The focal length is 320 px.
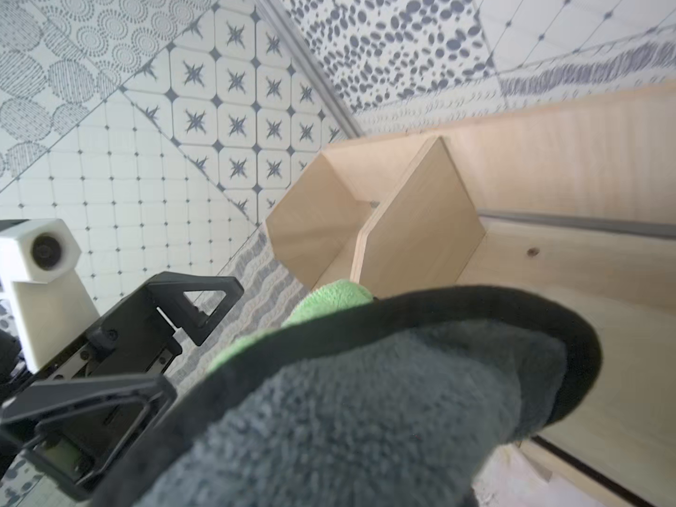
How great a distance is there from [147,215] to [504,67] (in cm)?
67.2

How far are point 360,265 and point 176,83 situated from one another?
596 millimetres

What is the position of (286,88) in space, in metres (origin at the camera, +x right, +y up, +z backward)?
(-0.118, 0.356, -0.746)

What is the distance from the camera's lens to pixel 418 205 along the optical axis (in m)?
0.270

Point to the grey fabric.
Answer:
(337,422)

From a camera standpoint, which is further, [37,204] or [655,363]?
[37,204]

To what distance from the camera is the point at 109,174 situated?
0.596 metres

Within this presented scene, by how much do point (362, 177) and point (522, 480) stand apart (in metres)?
0.405

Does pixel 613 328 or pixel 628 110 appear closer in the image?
pixel 628 110

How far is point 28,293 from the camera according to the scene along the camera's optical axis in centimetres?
18.9

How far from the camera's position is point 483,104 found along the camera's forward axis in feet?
1.751

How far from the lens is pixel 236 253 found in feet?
2.423

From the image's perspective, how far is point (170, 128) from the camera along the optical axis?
0.636 metres

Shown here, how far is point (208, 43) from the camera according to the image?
0.648 meters

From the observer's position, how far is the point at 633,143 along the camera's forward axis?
179 millimetres

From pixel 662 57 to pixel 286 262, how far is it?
1.592 feet

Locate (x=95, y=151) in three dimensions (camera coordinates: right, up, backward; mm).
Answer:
(-434, 170, -580)

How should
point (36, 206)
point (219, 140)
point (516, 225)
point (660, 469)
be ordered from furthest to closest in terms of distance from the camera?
1. point (219, 140)
2. point (36, 206)
3. point (516, 225)
4. point (660, 469)
